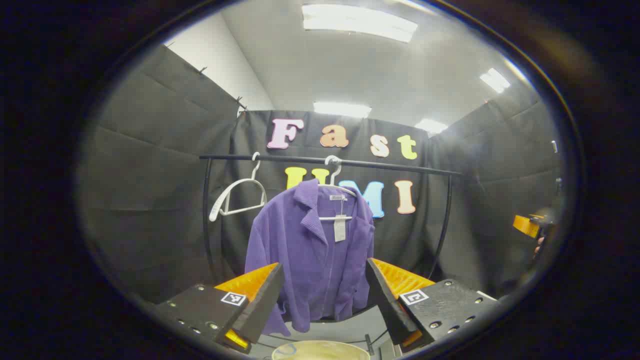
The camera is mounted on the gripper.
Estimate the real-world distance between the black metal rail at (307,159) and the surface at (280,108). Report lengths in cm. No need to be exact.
379 cm
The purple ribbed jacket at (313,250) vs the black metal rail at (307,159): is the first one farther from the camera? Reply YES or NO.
NO
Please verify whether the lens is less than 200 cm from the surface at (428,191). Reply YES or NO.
YES
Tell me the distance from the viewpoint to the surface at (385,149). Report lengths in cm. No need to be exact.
132 cm
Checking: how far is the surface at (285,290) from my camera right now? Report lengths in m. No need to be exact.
0.31 m
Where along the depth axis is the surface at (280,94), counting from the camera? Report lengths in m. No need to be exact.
2.92 m
